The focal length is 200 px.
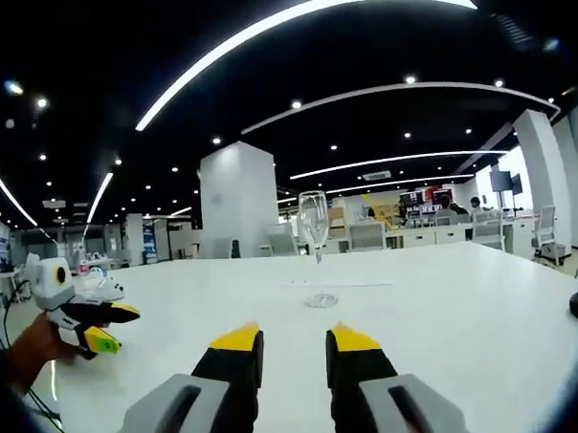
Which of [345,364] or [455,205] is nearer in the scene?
[345,364]

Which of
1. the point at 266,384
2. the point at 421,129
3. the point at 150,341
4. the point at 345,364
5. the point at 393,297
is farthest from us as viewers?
the point at 421,129

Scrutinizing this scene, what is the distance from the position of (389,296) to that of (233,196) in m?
2.64

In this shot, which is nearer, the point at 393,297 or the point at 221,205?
the point at 393,297

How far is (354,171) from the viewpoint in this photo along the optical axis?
15.584ft

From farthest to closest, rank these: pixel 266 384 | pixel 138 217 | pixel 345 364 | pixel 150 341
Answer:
1. pixel 138 217
2. pixel 150 341
3. pixel 266 384
4. pixel 345 364

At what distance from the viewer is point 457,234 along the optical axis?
1.57 m

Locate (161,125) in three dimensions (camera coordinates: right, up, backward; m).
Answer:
(-2.021, 1.493, -2.529)

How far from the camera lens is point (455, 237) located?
158.1cm

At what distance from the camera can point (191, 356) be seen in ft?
0.65

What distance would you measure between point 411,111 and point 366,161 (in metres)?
1.92

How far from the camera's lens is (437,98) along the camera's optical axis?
2208 millimetres

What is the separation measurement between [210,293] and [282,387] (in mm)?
422

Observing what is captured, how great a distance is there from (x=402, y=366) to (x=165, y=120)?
11.451 feet

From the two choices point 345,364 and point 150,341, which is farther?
point 150,341

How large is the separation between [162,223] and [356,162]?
5.30 meters

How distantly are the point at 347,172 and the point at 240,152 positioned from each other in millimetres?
2903

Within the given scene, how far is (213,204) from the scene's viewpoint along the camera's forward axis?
290.8 centimetres

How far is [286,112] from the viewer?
2827 mm

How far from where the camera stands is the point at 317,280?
550mm

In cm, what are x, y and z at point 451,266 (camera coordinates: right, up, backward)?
(46.3, -13.1, -43.0)

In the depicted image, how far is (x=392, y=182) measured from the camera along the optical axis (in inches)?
186.85

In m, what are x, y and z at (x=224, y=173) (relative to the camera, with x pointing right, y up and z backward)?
(-0.956, 0.650, -2.868)
